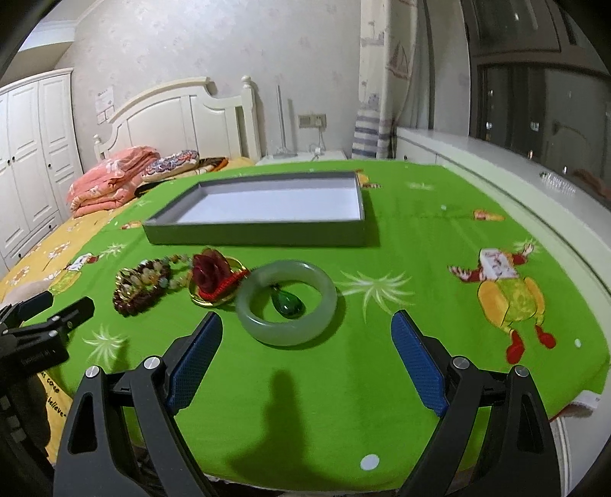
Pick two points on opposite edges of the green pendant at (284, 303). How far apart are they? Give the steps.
Real size: about 1.9 cm
Opposite edges: (277, 311), (294, 294)
Apparent size = sqrt((294 - 277)^2 + (311 - 294)^2) = 24 px
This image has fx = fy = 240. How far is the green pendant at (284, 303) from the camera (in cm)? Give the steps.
Depth = focal length * real size / apparent size = 240 * 1.9 / 24 = 19.0 cm
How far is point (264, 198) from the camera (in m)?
0.365
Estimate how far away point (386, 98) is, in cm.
75.6
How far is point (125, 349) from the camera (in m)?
0.147
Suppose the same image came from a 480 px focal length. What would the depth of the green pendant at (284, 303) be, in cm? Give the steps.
Depth = focal length * real size / apparent size = 480 * 1.9 / 24 = 38.0 cm
